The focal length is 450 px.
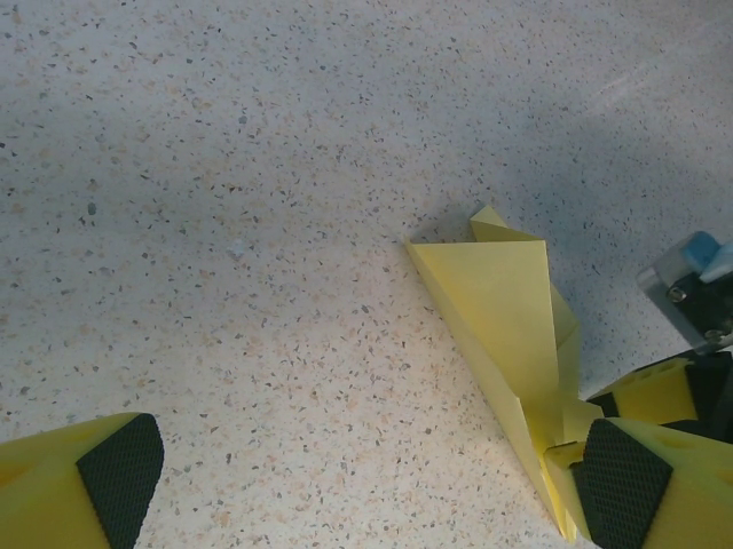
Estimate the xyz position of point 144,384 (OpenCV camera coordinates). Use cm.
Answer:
(-9.4, 4.7, 18.8)

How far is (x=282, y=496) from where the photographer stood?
202 millimetres

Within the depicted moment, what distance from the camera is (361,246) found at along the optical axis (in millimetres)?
247

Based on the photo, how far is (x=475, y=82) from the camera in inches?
12.34

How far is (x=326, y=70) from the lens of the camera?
262 millimetres

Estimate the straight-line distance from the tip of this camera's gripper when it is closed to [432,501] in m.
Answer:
0.17

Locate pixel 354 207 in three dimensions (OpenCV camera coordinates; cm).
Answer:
(-0.7, -3.7, 25.0)

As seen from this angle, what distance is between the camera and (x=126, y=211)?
0.654 feet

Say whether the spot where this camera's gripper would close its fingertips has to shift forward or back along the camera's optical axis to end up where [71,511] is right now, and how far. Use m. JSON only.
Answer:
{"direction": "back", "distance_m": 0.026}

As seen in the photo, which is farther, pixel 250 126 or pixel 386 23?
pixel 386 23

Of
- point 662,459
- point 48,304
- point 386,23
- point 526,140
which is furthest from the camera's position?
point 526,140

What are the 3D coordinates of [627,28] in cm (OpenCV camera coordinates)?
(24.7, -23.4, 41.8)

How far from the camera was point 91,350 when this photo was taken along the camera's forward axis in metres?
0.18

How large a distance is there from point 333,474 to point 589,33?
1.354ft

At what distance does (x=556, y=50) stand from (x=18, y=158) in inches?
14.74

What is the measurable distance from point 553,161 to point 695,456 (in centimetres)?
29.8

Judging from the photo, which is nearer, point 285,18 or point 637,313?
point 285,18

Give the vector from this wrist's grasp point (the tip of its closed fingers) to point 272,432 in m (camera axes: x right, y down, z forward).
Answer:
(-0.045, 0.040, 0.113)

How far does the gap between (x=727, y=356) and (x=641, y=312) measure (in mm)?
135

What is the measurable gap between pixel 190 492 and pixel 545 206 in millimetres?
279

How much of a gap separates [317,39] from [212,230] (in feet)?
0.45

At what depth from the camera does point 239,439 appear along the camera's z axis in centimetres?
20.0

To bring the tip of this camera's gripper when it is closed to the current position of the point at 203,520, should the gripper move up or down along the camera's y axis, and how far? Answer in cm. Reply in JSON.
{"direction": "down", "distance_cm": 7.0}

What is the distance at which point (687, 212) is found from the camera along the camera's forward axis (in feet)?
1.30

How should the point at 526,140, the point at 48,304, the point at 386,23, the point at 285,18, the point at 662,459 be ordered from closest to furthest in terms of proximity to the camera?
the point at 662,459 → the point at 48,304 → the point at 285,18 → the point at 386,23 → the point at 526,140

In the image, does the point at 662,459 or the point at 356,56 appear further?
the point at 356,56

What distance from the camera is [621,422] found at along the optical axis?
83 millimetres
